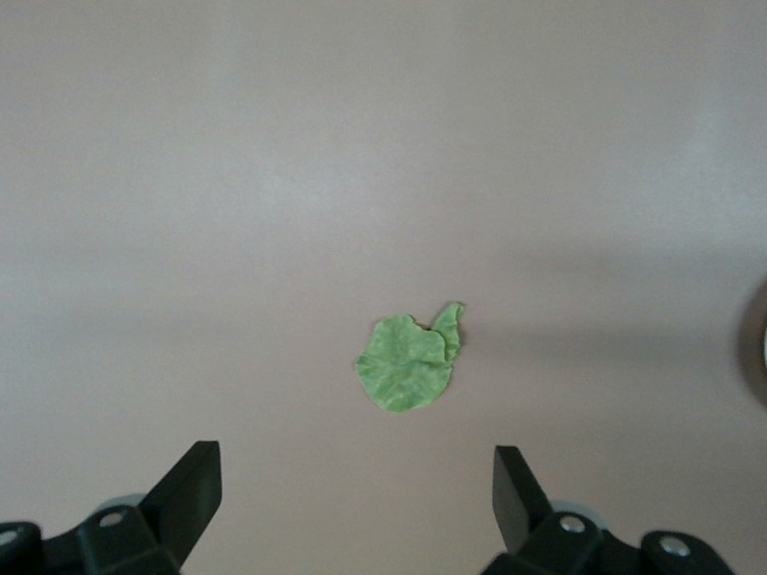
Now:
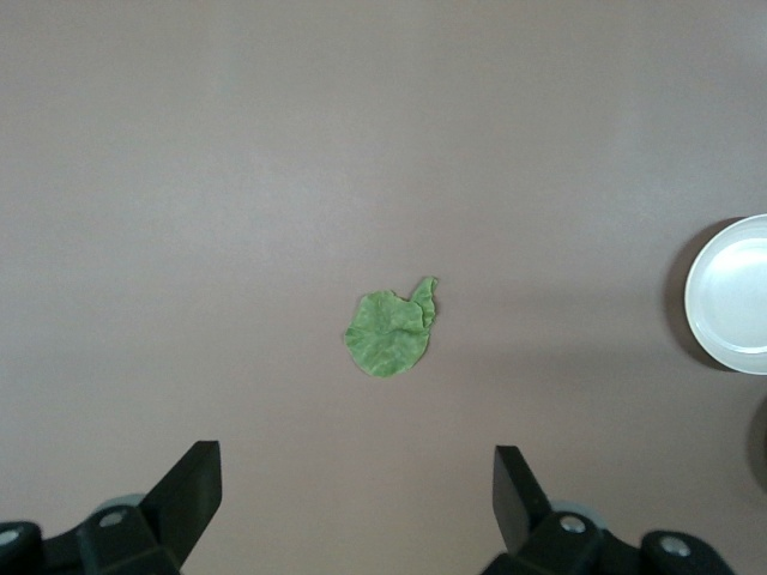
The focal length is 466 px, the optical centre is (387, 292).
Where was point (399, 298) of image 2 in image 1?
[419, 326]
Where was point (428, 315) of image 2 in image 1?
[451, 347]
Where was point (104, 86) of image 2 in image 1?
[94, 75]
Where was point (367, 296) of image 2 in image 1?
[382, 322]
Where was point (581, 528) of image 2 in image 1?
on the gripper
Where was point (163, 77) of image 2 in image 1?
[158, 64]
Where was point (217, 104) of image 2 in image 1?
[217, 97]
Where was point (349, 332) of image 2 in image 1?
[361, 360]
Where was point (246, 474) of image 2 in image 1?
[246, 506]
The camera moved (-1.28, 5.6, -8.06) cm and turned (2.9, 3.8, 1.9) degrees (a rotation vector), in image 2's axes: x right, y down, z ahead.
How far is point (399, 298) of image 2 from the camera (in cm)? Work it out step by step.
Match in image 1: (419, 326)
Lens distortion: small
Without the rotation = (419, 326) rotated by (-2.9, -3.8, -1.9) degrees = (390, 349)
Shift in y = 349 − 298 = 51 px
Pixels from centre = 349 − 292 = 57 px
Depth = (focal length × move down − pixels from centre × move ahead) ÷ shift = (466 × 5.6 − 57 × (-8.06)) ÷ 51 = (2609.6 − (-459.42)) ÷ 51 = 3069.02 ÷ 51 = 60.2 cm
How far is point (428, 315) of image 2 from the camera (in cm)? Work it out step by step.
Match in image 1: (451, 347)
Lens distortion: small
Without the rotation = (451, 347) rotated by (-2.9, -3.8, -1.9) degrees = (422, 369)
Shift in y = 369 − 315 = 54 px
Pixels from centre = 369 − 292 = 77 px
Depth = (focal length × move down − pixels from centre × move ahead) ÷ shift = (466 × 5.6 − 77 × (-8.06)) ÷ 54 = (2609.6 − (-620.62)) ÷ 54 = 3230.22 ÷ 54 = 59.8 cm
